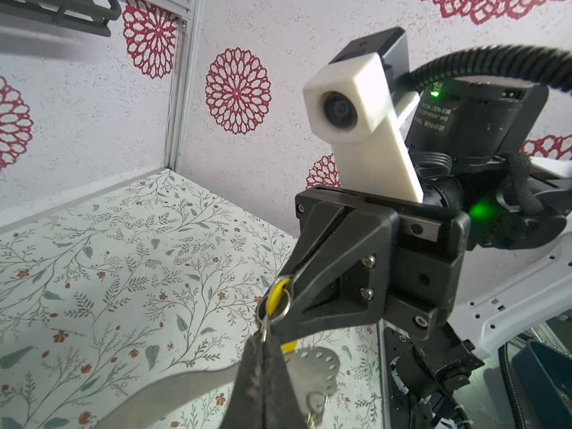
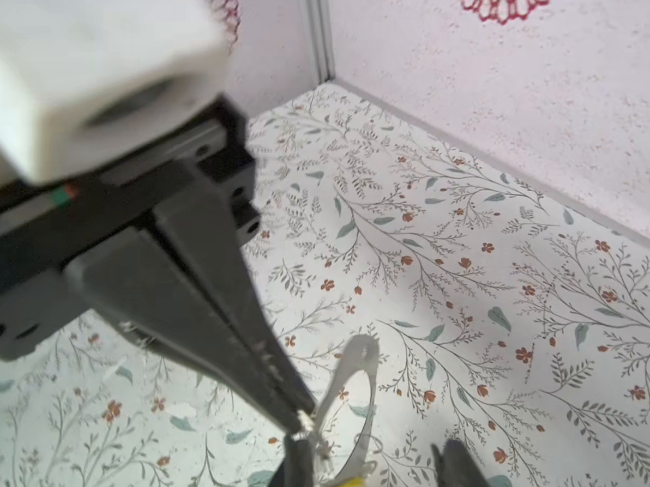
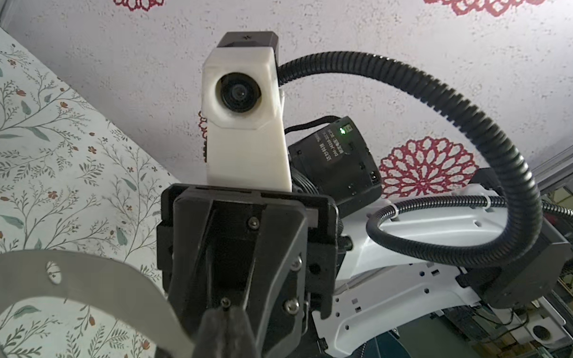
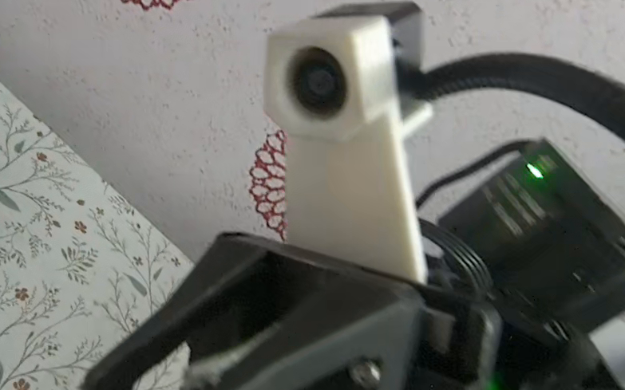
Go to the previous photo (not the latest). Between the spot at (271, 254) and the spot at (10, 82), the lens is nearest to the spot at (271, 254).
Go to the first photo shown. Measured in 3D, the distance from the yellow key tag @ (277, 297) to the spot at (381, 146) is 91 mm.
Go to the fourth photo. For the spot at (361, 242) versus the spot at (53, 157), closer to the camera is the spot at (361, 242).
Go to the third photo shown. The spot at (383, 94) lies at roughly 674 mm from the camera.
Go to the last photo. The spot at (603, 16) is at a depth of 618 mm.
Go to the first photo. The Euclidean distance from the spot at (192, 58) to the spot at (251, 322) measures 674 mm.
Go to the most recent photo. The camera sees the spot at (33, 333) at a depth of 447 mm.
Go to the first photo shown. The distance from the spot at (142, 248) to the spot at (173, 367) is 237 mm.
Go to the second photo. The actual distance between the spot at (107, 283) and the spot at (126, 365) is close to 378 mm.
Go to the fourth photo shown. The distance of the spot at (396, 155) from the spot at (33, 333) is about 411 mm.
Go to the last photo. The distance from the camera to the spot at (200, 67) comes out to 676 mm.
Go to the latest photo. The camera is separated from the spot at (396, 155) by 172 mm.
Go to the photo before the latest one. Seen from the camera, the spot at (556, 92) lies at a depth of 683 mm.
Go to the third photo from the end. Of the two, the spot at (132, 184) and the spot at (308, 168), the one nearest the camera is the spot at (132, 184).
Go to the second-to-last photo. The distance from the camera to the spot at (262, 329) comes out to 125 mm.
